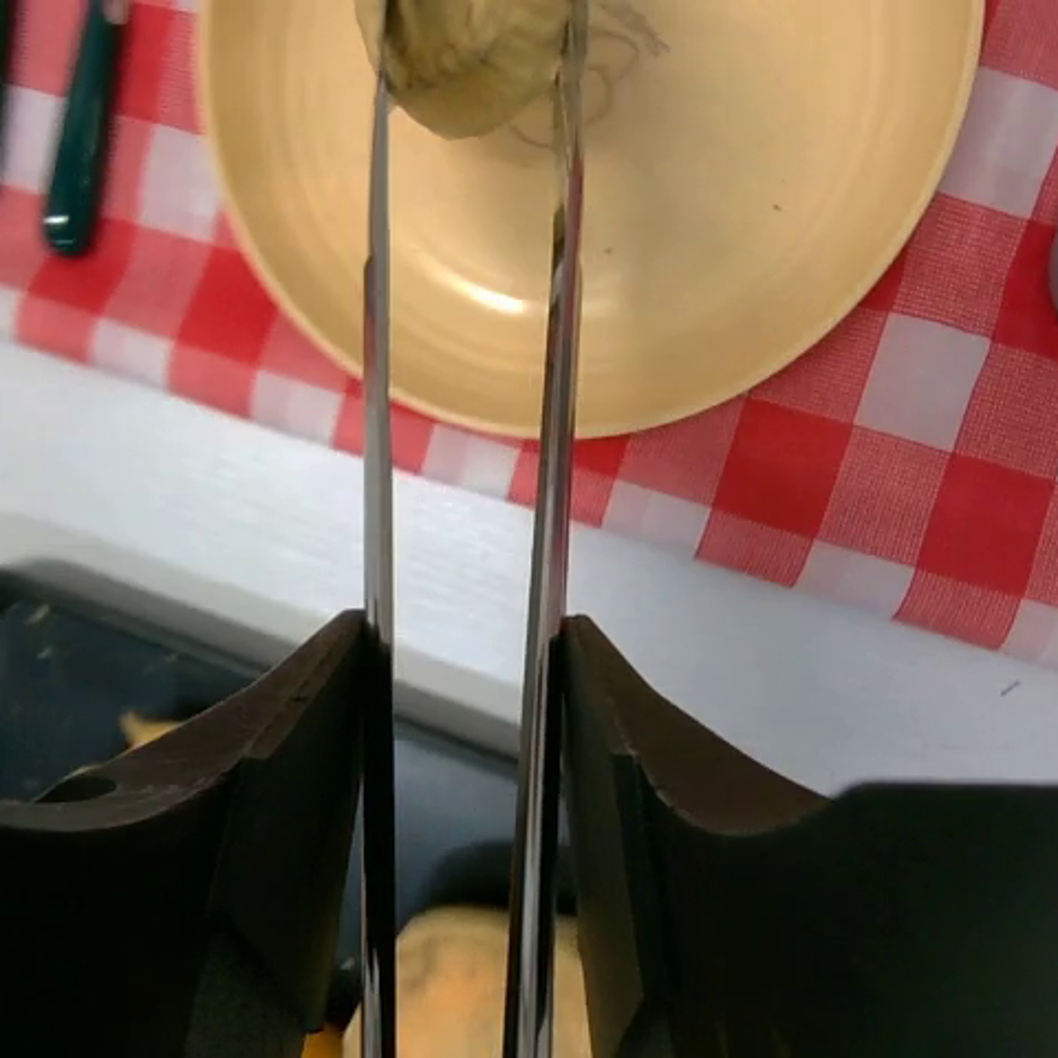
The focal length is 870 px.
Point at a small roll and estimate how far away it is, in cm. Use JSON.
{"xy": [466, 60], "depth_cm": 18.1}
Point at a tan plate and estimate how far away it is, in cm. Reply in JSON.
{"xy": [770, 137], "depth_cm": 22.9}
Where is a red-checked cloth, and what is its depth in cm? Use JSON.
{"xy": [946, 472], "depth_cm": 23.4}
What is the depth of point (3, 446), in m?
0.30
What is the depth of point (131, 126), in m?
0.27
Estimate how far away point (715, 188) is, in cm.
23.5
